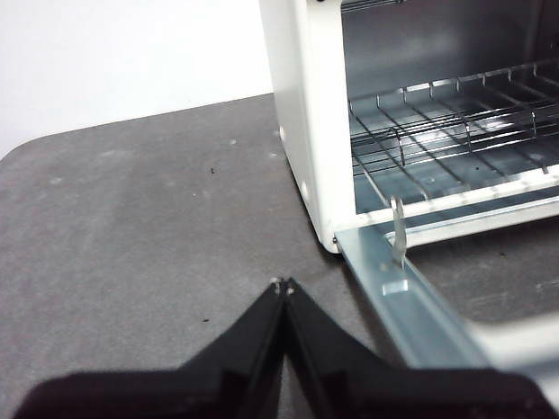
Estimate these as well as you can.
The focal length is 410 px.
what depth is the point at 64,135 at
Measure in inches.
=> Approximately 27.1 in.
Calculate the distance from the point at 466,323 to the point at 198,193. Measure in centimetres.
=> Somewhere around 29.2 cm.
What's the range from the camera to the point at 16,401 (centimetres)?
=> That's 25.4 cm.
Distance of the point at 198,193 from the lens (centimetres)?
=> Close to 44.2 cm.
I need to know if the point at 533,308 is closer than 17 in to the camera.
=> yes
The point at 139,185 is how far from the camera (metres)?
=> 0.481 m from the camera.
